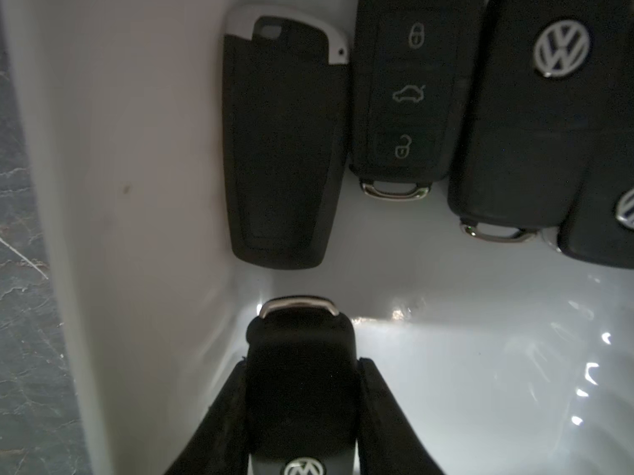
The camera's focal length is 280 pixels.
Suppose the black car key at (418, 18) got nudged directly away from the long black Audi fob at (286, 71). Would it move to the right or left in the image? Right
Would the black car key at (418, 18) survive a crop that discards the right half of the image? No
